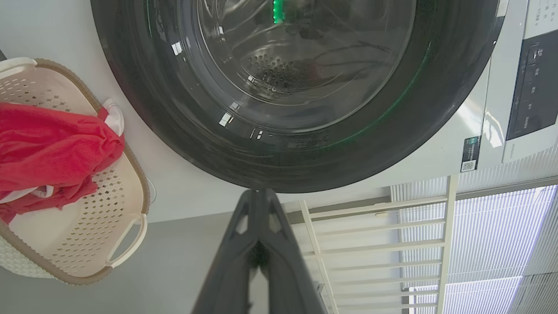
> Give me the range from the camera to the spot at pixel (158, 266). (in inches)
27.2
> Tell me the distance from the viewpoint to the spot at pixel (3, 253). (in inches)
11.3
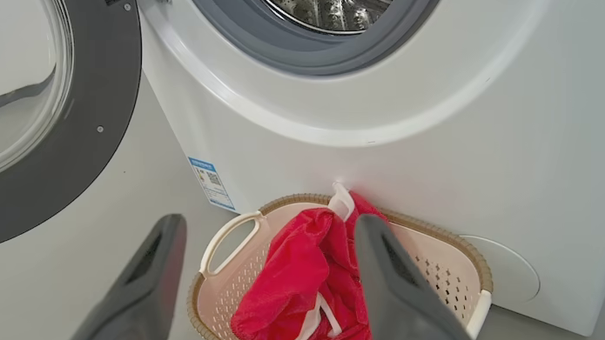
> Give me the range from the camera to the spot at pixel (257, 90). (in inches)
21.1
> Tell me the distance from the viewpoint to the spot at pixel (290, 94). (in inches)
20.0
